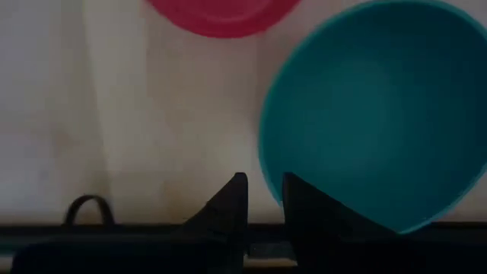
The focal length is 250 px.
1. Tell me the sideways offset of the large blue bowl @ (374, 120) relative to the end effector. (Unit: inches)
Close to 3.9 in to the right.
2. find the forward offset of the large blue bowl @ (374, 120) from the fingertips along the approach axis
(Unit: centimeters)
10.6 cm more.
